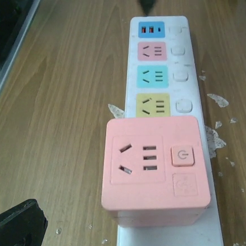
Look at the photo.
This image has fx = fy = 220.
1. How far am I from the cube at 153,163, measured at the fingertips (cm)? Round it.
4
